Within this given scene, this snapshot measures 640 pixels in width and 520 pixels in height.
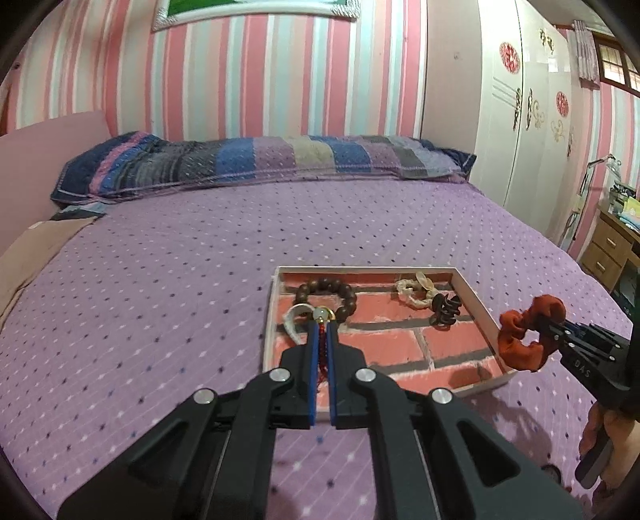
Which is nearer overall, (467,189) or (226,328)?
(226,328)

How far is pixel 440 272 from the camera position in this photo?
1.407 feet

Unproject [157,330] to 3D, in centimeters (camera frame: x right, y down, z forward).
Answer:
(-24.9, 10.3, 30.6)

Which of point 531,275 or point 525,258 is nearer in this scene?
point 531,275

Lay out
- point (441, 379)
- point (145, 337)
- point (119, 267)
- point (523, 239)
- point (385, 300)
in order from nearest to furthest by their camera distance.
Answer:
point (441, 379)
point (145, 337)
point (385, 300)
point (119, 267)
point (523, 239)

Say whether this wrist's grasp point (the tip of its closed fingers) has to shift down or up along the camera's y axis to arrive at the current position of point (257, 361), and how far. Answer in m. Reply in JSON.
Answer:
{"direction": "down", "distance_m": 0.089}

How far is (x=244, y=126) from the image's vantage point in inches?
53.13

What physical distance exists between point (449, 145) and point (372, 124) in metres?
0.544

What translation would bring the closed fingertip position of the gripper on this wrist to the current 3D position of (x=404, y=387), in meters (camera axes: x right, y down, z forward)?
(0.102, 0.116, 0.129)

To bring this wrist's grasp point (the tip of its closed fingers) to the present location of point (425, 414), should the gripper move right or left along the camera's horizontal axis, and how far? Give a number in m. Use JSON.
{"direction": "right", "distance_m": 0.031}

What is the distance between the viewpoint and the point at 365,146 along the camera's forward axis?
106.5cm

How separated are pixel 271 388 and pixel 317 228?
0.543 metres

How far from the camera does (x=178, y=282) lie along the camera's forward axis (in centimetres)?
40.3

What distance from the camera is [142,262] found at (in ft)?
1.470

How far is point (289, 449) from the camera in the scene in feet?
0.635

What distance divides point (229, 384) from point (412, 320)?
0.277 metres

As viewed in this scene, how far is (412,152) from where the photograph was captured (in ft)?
3.807

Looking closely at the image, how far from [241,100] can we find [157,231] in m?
1.155

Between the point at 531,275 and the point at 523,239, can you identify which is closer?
the point at 531,275

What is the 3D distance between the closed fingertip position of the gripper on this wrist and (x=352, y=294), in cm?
25.3

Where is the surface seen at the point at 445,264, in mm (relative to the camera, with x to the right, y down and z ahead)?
(275, 3, 493)

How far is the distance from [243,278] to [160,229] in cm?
36.9

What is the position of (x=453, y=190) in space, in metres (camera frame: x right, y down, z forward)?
(0.640, -0.348, 1.026)

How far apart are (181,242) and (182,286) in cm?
17.8

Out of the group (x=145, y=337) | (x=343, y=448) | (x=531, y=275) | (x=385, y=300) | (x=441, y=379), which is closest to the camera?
(x=343, y=448)

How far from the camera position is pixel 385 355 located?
30.1cm

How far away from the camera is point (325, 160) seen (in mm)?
971
